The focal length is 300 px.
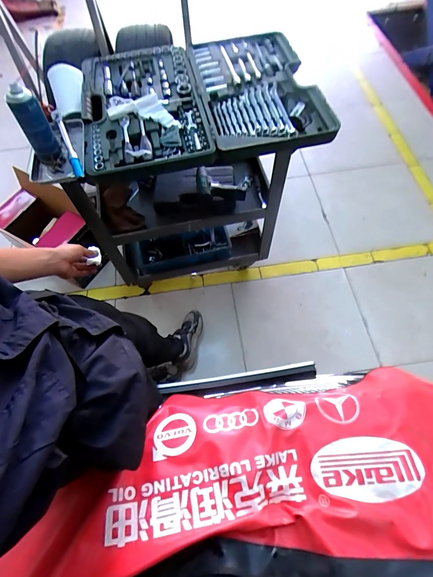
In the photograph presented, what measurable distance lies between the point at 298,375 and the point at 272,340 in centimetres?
65.0

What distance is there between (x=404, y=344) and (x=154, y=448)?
4.475 feet

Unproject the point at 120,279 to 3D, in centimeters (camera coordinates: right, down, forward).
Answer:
(-51.8, -4.6, 161.7)

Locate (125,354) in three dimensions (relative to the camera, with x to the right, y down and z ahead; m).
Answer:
(-0.154, 0.111, 0.508)

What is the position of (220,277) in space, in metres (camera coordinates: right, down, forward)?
(0.024, -0.062, 1.721)

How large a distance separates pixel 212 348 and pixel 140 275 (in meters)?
0.518

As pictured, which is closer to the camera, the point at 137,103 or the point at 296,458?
the point at 296,458

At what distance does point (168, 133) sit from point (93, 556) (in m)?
0.869

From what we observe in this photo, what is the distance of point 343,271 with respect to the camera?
160.6 cm

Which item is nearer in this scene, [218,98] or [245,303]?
[218,98]

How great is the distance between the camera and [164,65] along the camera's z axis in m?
0.926

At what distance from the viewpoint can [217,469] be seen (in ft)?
1.652

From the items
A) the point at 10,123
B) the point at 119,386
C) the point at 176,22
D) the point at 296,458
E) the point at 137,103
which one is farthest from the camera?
the point at 10,123

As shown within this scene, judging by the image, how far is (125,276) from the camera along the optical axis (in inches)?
52.31

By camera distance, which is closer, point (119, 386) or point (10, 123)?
point (119, 386)

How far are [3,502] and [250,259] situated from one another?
136.8 centimetres

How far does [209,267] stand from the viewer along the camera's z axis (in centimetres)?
149.2

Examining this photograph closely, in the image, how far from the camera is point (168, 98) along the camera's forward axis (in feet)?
2.826

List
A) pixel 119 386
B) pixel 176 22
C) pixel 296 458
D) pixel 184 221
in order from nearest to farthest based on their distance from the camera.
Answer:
pixel 119 386, pixel 296 458, pixel 184 221, pixel 176 22

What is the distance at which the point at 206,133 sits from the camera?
807mm

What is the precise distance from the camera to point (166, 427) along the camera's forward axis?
56.2 centimetres

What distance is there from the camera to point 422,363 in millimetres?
1407

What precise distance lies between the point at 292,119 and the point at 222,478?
86.3cm
